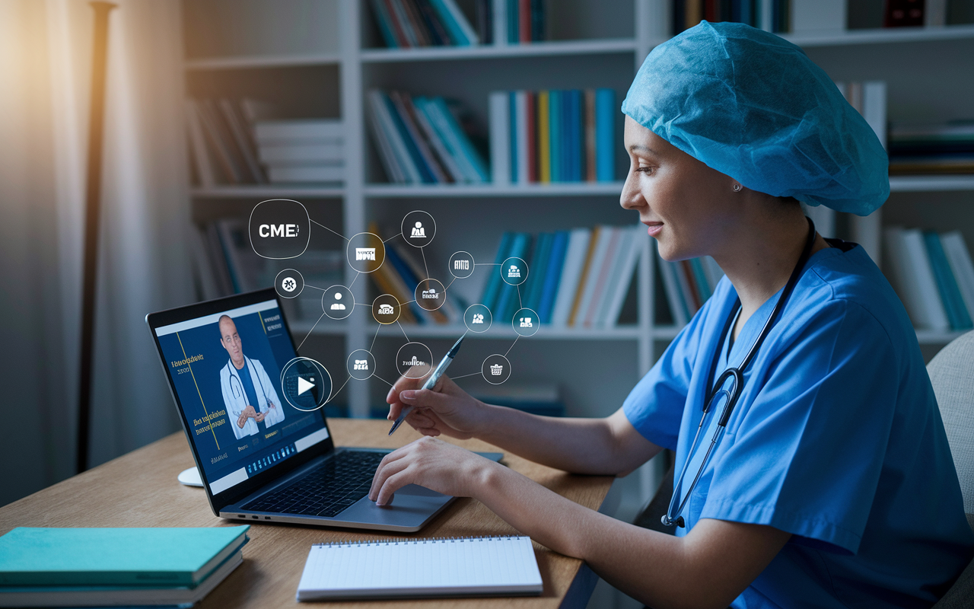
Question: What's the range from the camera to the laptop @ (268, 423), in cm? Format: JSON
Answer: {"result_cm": 106.7}

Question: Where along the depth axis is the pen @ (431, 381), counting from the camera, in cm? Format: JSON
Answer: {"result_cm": 107.4}

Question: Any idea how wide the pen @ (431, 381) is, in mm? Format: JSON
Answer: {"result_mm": 10}

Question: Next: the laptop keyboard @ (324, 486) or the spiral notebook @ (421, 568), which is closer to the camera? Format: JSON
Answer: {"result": "spiral notebook"}

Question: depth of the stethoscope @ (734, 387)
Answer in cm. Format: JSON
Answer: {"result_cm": 96.4}

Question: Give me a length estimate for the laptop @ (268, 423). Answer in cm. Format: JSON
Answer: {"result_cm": 33.0}

